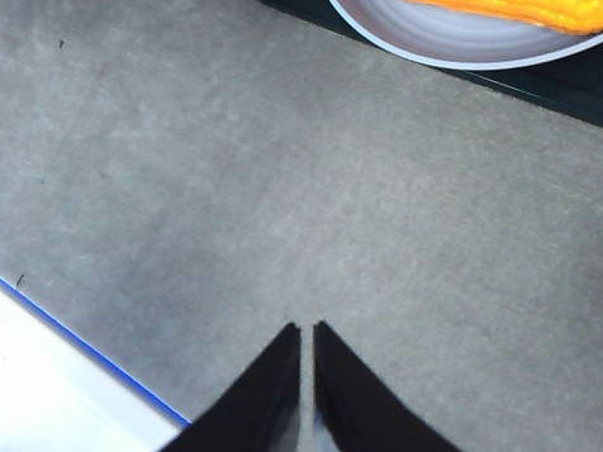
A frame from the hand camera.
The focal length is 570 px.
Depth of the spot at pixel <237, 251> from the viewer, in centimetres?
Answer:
Estimated at 31.6 centimetres.
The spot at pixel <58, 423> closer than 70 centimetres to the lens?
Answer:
Yes.
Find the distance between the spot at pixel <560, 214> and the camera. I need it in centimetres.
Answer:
Looks like 26.2 centimetres.
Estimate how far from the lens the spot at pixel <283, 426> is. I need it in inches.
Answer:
3.6 inches.
